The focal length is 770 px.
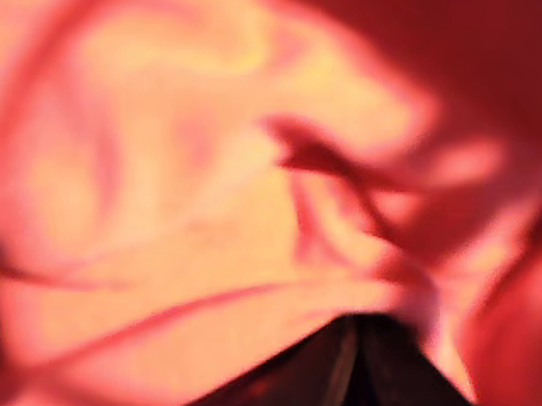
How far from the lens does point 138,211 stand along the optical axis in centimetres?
13.5

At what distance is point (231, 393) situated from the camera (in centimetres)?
13.5

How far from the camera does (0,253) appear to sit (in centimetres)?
12.9

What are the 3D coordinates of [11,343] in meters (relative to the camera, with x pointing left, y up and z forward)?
(0.042, -0.023, 0.130)

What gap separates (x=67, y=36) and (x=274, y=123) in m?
0.039

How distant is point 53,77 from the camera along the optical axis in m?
0.129

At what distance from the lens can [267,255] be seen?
14.3 cm

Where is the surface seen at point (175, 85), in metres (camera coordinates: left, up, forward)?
(0.017, 0.021, 0.136)

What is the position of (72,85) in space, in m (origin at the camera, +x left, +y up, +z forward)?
(0.033, 0.020, 0.130)

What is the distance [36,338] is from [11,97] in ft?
0.129

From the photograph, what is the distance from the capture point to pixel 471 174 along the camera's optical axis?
6.12 inches

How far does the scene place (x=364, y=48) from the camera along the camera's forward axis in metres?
0.148

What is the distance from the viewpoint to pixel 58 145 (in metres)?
0.130

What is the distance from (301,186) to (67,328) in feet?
0.156

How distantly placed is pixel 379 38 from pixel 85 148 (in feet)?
0.197

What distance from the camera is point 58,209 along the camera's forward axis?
13.0 cm

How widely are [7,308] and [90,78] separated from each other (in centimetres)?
4.0

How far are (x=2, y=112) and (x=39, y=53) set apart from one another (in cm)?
1.1
